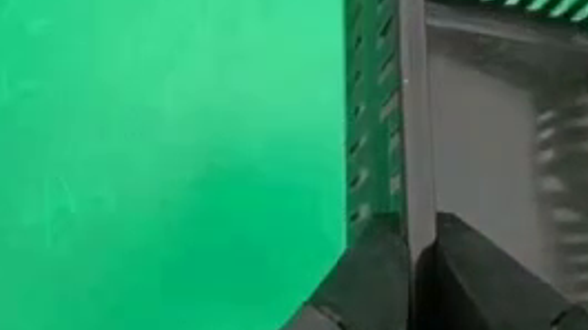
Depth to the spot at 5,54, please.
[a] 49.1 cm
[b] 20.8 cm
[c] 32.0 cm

[c]

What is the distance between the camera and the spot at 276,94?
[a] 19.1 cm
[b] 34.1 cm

[b]

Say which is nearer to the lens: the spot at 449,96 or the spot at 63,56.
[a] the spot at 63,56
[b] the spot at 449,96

[b]

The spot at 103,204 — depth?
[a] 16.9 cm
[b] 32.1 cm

[b]

